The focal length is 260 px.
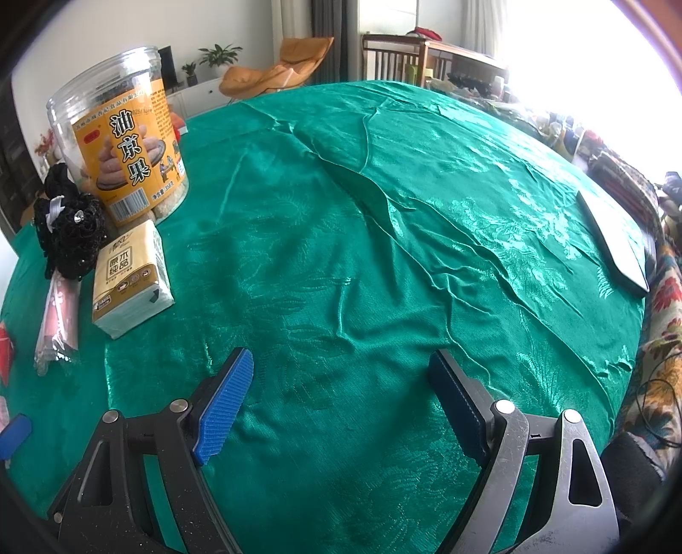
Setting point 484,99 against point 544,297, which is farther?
point 484,99

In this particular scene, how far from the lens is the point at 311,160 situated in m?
0.232

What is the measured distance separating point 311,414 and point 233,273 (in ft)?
0.306

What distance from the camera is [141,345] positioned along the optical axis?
0.120 meters

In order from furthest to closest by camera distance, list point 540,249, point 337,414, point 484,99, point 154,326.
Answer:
1. point 484,99
2. point 540,249
3. point 154,326
4. point 337,414

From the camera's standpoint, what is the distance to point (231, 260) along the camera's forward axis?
6.17 inches

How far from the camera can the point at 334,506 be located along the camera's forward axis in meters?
0.077

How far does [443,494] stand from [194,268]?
185 mm

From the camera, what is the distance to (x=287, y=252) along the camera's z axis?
0.524 feet

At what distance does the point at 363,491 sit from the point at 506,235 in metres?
0.191

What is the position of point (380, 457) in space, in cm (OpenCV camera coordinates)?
(1.8, 7.2, 9.0)

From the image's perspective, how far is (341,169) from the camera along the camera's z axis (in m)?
0.211

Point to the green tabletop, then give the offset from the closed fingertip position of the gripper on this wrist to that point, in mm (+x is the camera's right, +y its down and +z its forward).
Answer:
(341,239), offset (2, -64, 36)

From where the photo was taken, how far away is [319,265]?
0.153 metres

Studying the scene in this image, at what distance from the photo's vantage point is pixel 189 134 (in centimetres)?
33.0

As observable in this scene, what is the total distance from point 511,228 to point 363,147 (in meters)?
0.166

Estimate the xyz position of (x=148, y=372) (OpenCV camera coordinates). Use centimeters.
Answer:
(-10.2, 4.9, 11.0)

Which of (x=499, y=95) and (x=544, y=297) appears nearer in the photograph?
(x=544, y=297)
